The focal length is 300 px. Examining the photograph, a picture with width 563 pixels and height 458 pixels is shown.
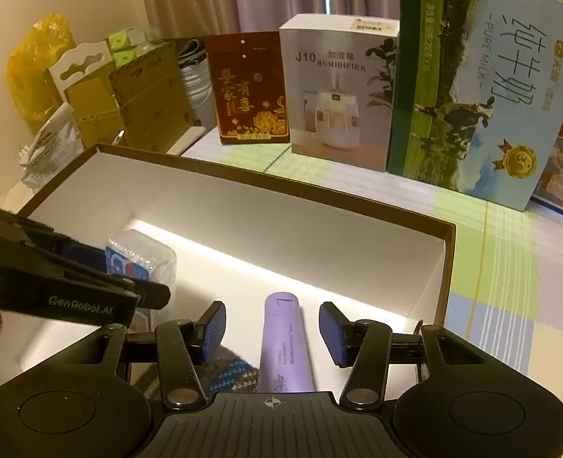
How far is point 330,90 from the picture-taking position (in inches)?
13.07

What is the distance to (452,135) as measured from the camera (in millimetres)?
300

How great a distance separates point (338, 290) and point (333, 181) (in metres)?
0.168

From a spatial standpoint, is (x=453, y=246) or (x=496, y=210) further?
(x=496, y=210)

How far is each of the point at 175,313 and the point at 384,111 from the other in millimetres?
312

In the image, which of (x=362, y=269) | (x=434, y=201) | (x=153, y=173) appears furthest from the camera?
(x=434, y=201)

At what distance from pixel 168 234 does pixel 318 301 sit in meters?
0.188

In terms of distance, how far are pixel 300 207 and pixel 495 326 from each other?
217 millimetres

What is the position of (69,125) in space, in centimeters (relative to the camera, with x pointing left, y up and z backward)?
(68.8, 34.6, -78.2)

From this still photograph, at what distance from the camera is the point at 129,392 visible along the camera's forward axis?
5.3cm

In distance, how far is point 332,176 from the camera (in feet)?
1.272

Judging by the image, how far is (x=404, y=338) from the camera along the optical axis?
0.282 ft

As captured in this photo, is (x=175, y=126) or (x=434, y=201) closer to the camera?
(x=434, y=201)

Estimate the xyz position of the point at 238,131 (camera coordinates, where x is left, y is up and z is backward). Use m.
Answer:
(0.064, 0.146, -0.438)

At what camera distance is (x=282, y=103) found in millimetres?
398

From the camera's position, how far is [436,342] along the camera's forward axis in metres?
0.075

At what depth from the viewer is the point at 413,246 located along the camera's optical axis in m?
0.182

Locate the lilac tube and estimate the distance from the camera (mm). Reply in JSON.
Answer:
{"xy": [287, 345], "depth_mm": 213}
